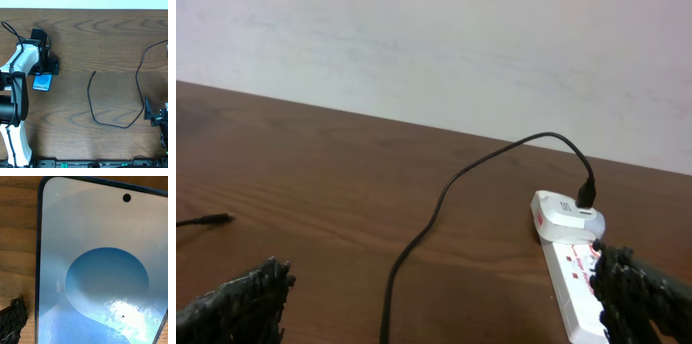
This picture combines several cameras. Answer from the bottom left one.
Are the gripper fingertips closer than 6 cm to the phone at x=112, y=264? Yes.
